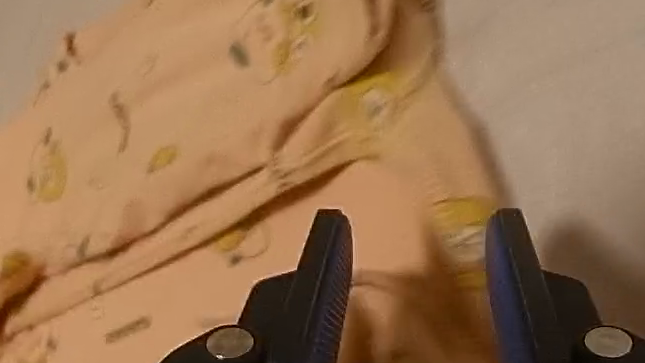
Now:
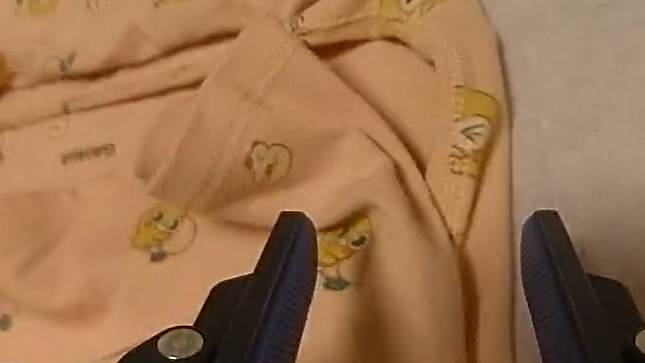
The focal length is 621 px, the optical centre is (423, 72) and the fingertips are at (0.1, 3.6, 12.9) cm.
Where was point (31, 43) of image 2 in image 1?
[48, 234]
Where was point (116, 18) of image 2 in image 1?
[117, 192]
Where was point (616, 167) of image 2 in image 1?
[637, 235]
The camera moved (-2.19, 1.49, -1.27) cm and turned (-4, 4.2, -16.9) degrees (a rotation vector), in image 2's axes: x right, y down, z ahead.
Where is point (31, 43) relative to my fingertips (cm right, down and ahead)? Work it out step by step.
Match in image 1: (48, 234)
Lens distortion: too large to triangulate
Depth ≈ 25.5 cm
Right of the camera ≈ -18.9 cm
Down from the camera ≈ -1.4 cm
From the fingertips = (right, down, depth) - fingertips = (-18.9, -1.4, 25.5) - (0.1, 3.6, 12.9) = (-19.0, -5.0, 12.6) cm
Between the fingers? no
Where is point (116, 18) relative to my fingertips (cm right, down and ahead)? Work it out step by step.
Match in image 1: (117, 192)
Lens distortion: too large to triangulate
Depth ≈ 24.2 cm
Right of the camera ≈ -13.2 cm
Down from the camera ≈ -2.3 cm
From the fingertips = (right, down, depth) - fingertips = (-13.2, -2.3, 24.2) - (0.1, 3.6, 12.9) = (-13.3, -5.9, 11.3) cm
Between the fingers? no
